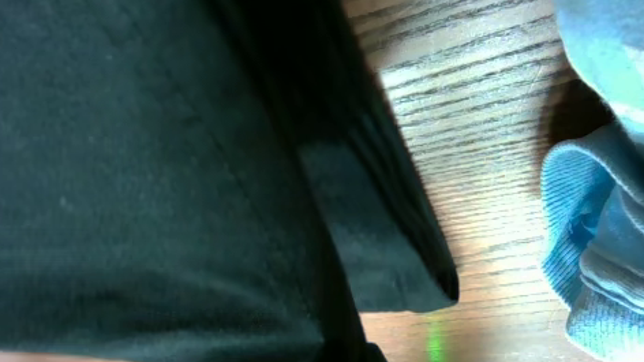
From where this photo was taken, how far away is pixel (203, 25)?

~10.1 centimeters

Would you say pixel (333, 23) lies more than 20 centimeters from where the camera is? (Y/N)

N

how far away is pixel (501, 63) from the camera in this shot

~9.8 centimeters

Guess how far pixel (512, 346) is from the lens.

~22.5 centimeters

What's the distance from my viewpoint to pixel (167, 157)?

~13.3 centimeters

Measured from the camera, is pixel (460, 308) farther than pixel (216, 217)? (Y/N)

Y

